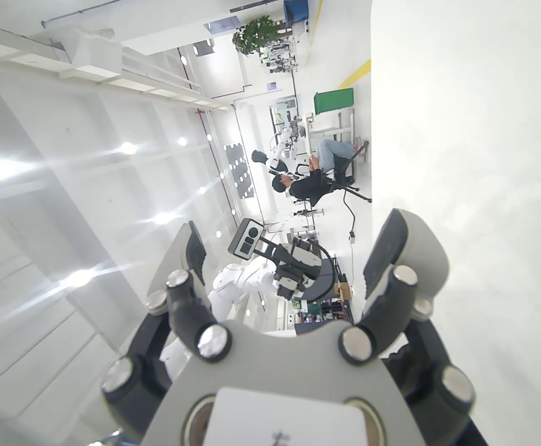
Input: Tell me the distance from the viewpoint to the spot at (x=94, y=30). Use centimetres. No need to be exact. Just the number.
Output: 398
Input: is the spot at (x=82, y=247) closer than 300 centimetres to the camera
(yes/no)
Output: No
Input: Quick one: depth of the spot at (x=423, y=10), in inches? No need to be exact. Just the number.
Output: 9
